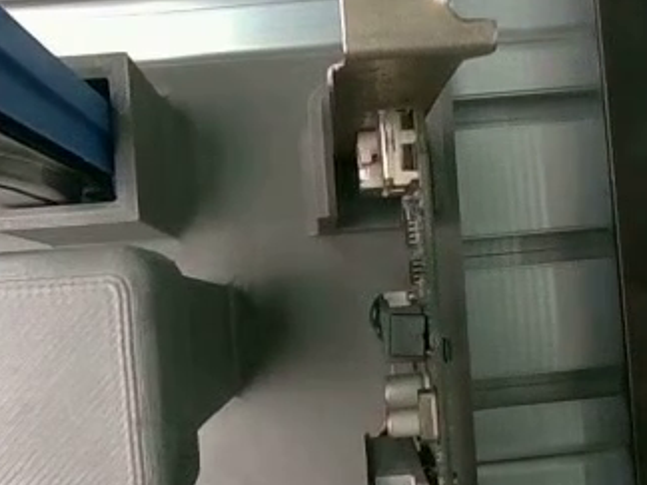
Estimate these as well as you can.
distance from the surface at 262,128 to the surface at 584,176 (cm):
9.1
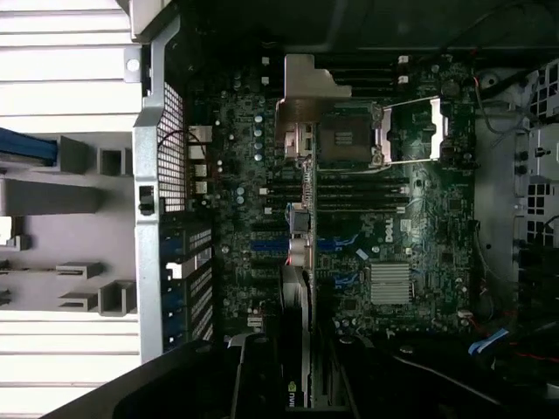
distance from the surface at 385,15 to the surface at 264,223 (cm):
22.7
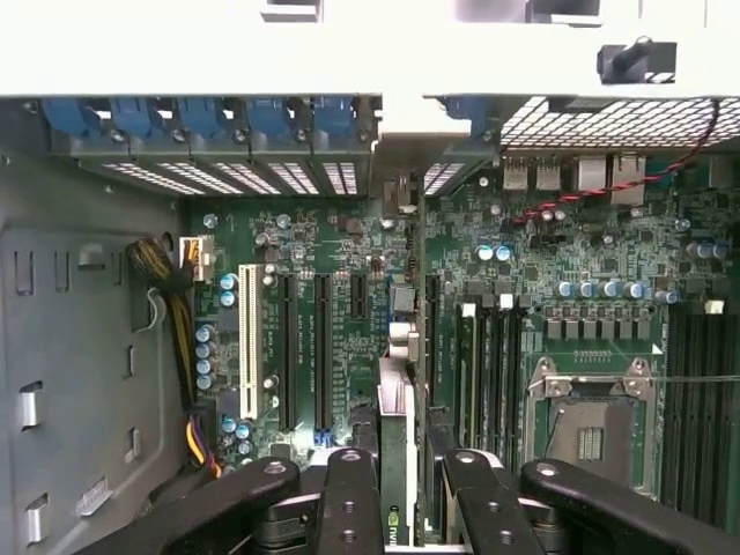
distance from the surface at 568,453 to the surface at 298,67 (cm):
25.6
